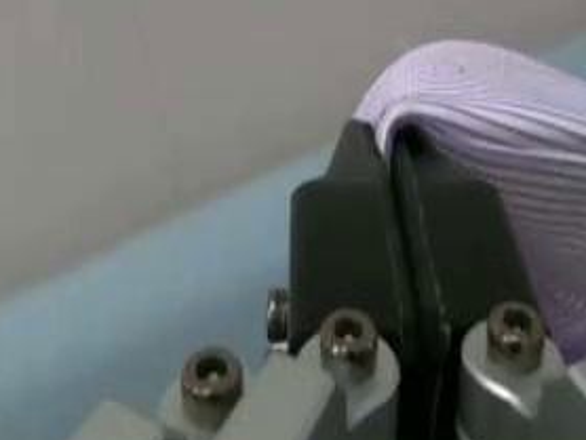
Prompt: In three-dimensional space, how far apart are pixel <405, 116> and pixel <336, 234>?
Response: 3.7 centimeters.

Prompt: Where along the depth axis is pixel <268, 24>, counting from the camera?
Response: 60.2 centimeters.

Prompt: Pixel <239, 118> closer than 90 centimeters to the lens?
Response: Yes.

